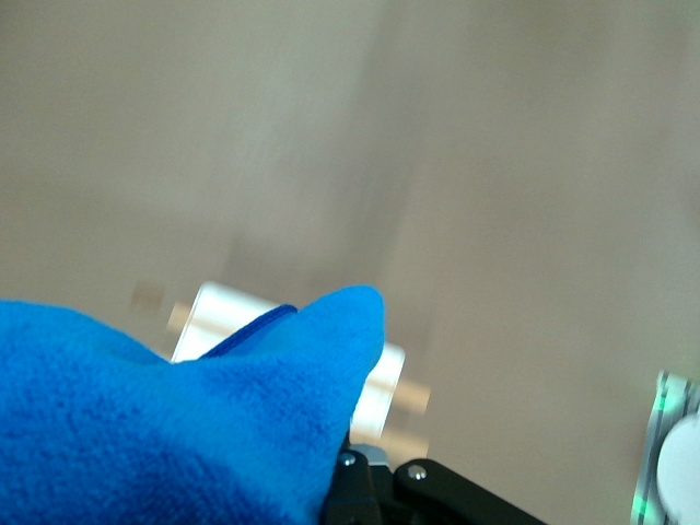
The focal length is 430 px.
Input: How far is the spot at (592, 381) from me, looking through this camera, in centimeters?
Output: 54.2
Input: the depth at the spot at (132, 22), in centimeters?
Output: 47.9
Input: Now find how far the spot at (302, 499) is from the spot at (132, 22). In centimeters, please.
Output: 56.0
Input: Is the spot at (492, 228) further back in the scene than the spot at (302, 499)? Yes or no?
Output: Yes.
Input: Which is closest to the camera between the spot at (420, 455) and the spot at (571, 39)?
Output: spot at (420, 455)
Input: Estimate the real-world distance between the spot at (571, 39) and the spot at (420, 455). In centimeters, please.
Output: 59.6
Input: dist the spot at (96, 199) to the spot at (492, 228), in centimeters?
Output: 46.1
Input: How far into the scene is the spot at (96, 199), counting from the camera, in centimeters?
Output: 45.1
